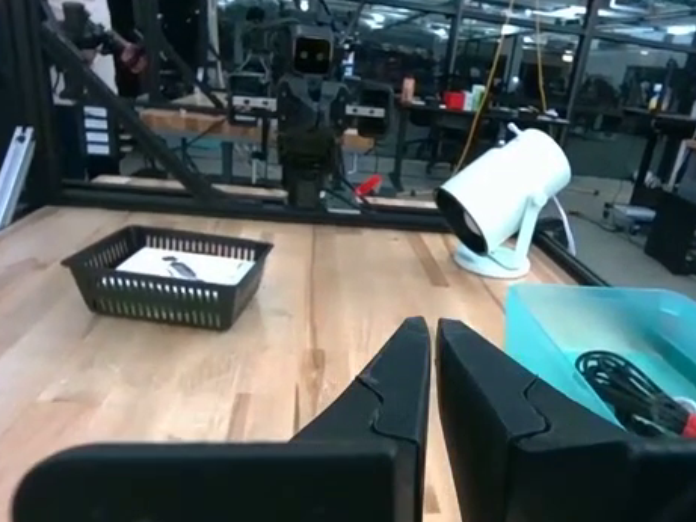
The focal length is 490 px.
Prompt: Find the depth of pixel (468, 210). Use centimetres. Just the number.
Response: 58.1

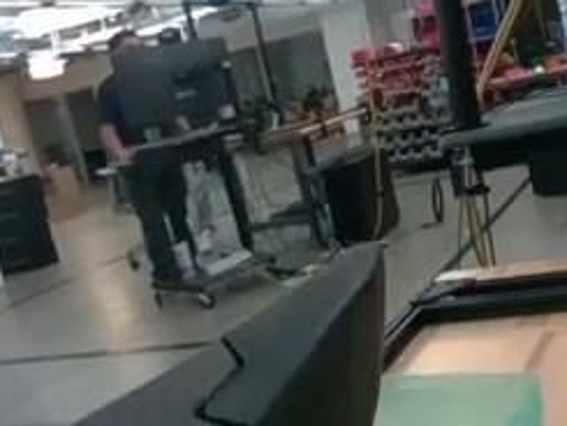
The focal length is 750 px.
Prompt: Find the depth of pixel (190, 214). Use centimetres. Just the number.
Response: 404.2

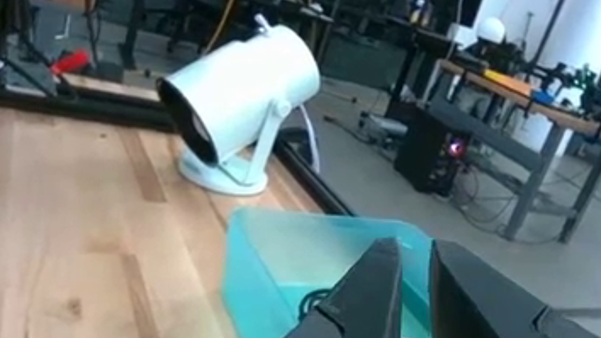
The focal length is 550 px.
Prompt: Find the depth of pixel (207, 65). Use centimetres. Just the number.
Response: 59.3

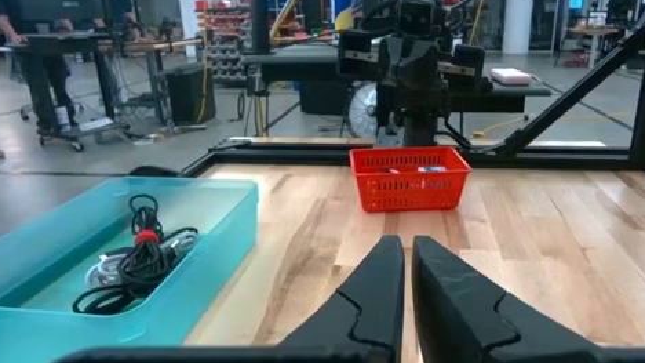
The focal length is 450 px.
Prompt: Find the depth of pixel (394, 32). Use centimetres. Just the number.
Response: 58.7

